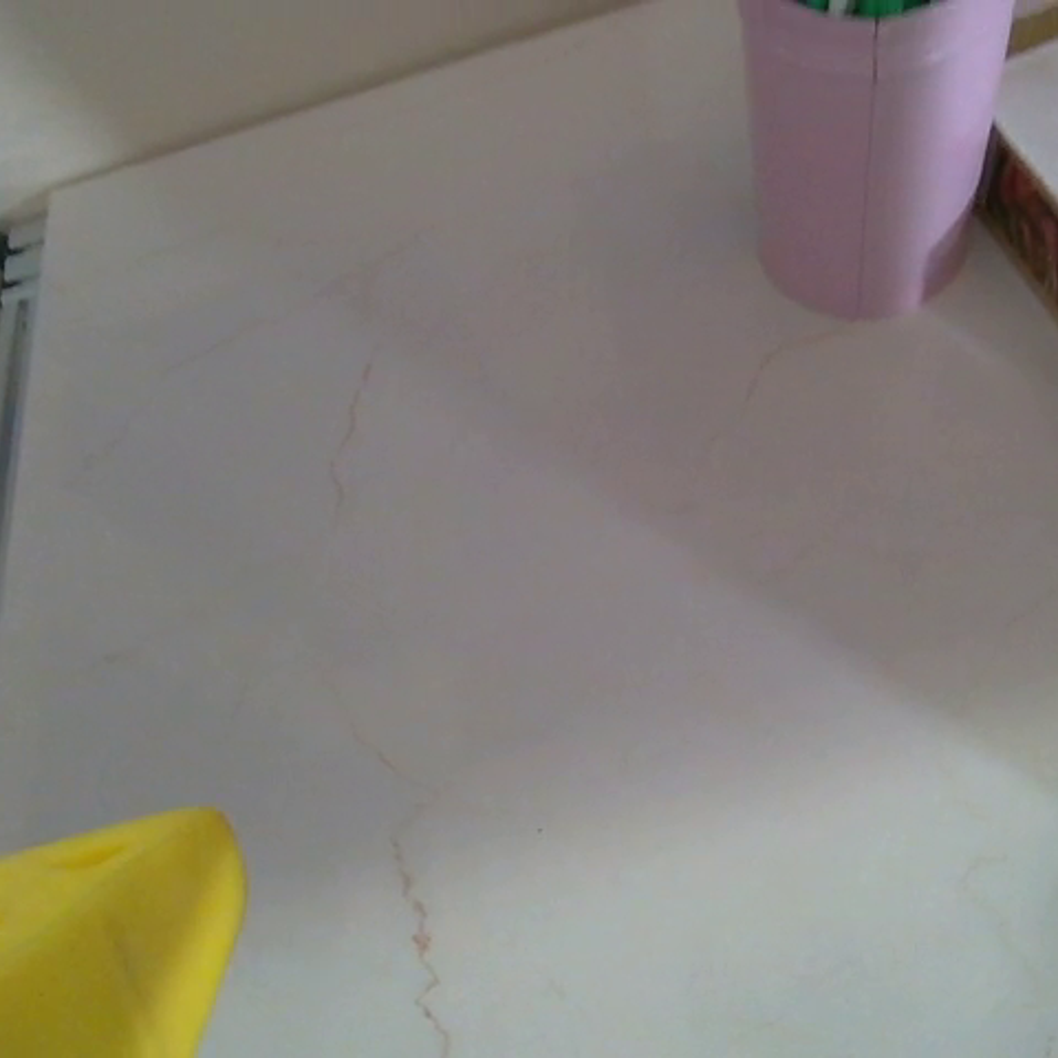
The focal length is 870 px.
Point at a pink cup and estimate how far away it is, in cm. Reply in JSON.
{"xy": [869, 111], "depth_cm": 31.6}
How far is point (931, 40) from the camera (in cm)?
29.2
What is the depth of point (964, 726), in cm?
33.2
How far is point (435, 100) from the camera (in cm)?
54.1
